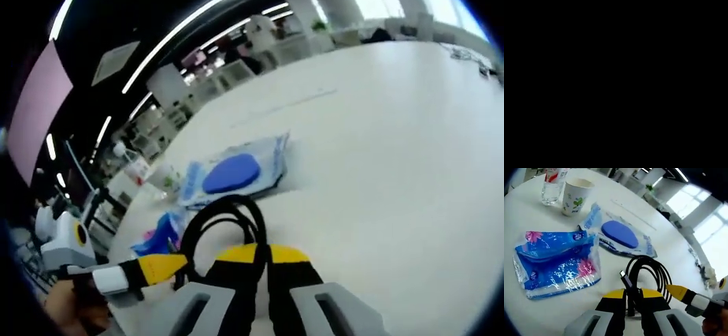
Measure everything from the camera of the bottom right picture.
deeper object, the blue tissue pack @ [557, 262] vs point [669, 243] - point [669, 243]
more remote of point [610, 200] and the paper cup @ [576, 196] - point [610, 200]
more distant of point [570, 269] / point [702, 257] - point [702, 257]
